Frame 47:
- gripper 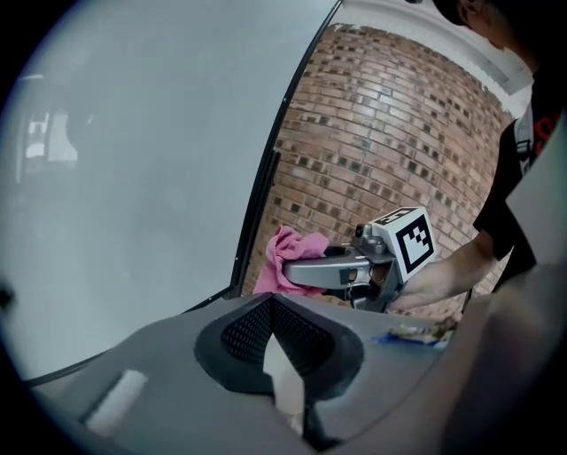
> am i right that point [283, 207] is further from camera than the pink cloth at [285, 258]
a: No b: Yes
b
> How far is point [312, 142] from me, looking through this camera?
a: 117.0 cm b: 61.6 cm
b
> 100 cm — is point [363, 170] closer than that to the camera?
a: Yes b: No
a
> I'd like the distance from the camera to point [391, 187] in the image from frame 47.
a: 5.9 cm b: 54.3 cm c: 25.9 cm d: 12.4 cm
b
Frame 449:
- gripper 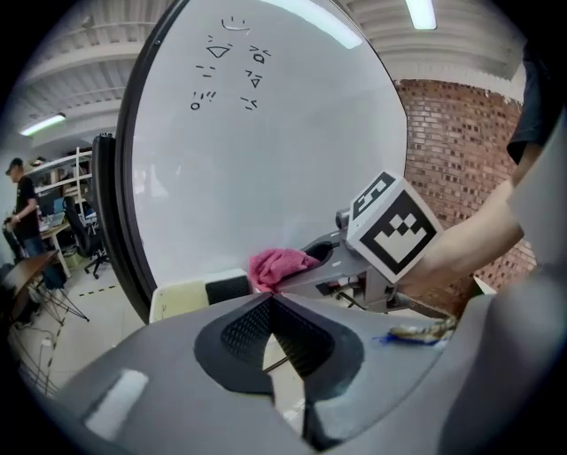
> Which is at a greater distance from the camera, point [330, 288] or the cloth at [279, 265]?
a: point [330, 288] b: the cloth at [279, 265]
b
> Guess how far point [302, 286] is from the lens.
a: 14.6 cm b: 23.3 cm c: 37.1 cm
a
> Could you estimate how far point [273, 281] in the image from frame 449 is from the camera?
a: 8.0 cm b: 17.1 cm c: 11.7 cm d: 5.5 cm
b
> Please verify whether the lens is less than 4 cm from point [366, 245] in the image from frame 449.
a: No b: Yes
a
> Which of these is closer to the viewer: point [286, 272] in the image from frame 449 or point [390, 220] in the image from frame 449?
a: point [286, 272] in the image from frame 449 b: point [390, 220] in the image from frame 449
b
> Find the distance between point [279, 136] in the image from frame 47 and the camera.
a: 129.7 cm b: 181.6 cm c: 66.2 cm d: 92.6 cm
c
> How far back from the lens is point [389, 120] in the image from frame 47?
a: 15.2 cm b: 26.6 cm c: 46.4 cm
c
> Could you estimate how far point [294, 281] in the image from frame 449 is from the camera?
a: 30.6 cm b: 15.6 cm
b
